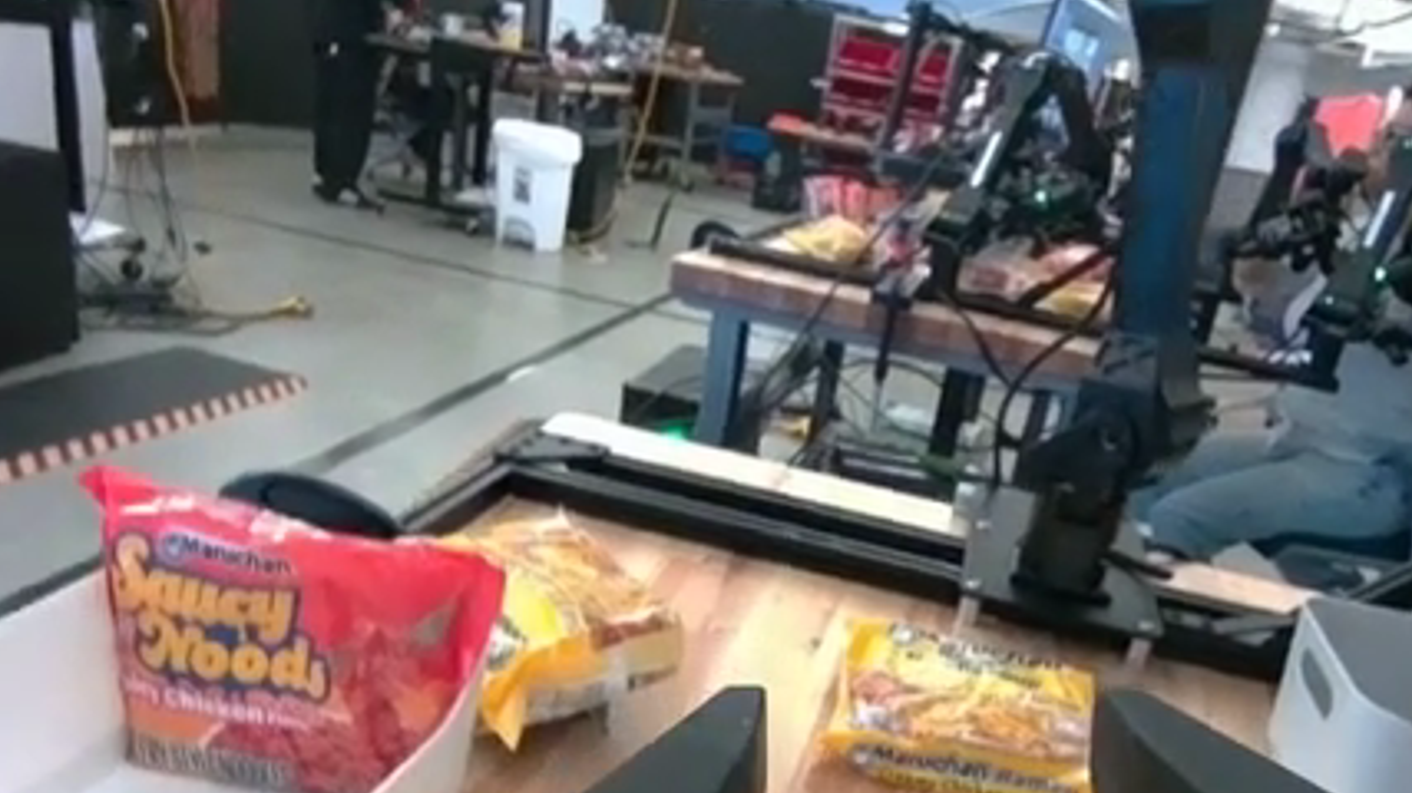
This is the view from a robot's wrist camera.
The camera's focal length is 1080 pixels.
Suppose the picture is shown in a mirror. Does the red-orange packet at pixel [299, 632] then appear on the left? no
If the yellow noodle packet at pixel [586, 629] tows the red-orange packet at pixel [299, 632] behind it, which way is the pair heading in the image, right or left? right
